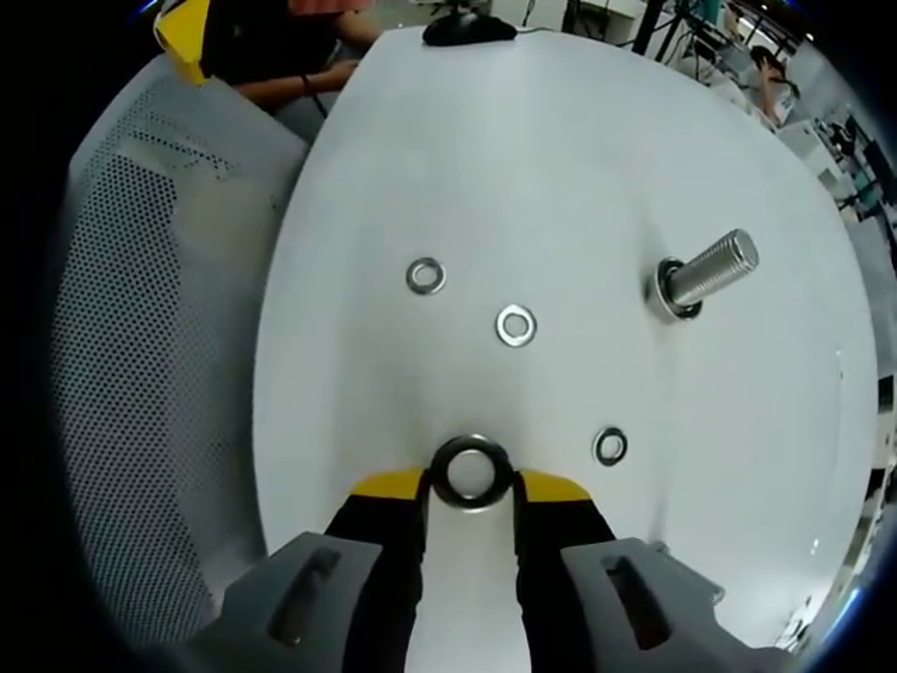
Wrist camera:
true width of the small metal washer at <512, 311>:
1.9 centimetres
